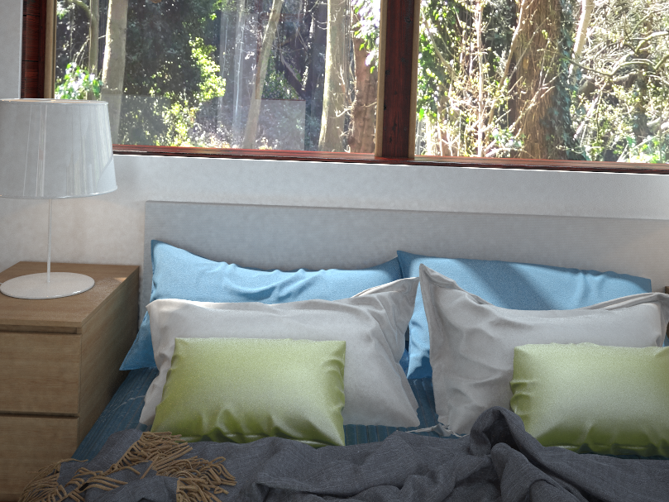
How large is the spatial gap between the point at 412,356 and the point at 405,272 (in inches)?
11.8

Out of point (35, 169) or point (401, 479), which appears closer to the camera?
point (401, 479)

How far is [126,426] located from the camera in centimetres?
196

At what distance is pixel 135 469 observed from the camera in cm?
163

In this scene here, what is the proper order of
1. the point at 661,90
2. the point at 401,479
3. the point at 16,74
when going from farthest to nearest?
the point at 661,90 → the point at 16,74 → the point at 401,479

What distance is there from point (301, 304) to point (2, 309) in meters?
0.85

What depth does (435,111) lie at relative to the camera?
2674 millimetres

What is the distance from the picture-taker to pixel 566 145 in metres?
2.70

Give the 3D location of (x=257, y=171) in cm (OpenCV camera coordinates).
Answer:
(-28, -28, 258)

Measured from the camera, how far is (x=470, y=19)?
259cm

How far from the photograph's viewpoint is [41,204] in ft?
8.54

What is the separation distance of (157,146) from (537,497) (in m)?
1.86

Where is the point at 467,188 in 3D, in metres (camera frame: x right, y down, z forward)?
(0.48, -0.22, 2.60)

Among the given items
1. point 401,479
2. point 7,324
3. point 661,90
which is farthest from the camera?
point 661,90

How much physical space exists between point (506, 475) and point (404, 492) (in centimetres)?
19

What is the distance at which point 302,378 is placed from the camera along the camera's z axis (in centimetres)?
189

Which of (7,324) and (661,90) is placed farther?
(661,90)

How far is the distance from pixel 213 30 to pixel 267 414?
145 cm

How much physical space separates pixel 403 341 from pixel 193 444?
75cm

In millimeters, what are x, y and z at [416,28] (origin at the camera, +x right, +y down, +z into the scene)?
(306, -815, 2580)

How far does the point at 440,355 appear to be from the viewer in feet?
7.11

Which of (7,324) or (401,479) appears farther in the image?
(7,324)

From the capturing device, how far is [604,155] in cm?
272
